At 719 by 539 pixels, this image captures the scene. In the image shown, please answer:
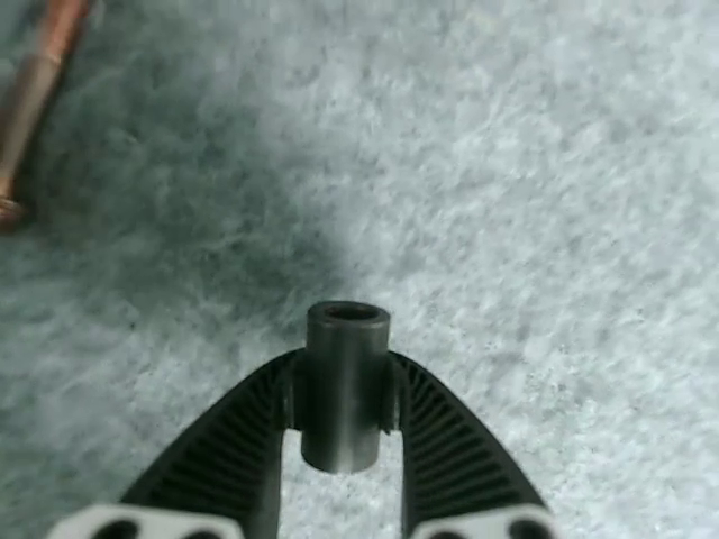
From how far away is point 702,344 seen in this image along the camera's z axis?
16.6cm

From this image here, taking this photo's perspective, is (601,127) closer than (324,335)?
No

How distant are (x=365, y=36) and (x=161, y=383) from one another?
0.11 m

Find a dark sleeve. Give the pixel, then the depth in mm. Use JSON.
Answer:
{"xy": [344, 389], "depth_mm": 104}

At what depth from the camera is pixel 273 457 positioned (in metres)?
0.09

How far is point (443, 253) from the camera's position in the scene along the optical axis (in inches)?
5.96

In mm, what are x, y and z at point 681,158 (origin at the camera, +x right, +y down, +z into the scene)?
(98, -35, 162)

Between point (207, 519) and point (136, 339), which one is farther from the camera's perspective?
point (136, 339)

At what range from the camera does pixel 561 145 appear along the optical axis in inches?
6.08

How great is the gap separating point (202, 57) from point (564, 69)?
0.10 metres

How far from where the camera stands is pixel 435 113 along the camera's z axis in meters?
0.15

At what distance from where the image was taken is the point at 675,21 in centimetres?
16.0

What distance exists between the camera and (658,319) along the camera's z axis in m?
0.16

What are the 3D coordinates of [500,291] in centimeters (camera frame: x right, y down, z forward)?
(3.9, 0.7, 15.5)

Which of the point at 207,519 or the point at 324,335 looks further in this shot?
the point at 324,335

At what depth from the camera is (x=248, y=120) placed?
0.14 metres

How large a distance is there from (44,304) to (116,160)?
0.04 meters

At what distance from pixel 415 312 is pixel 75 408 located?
0.314 feet
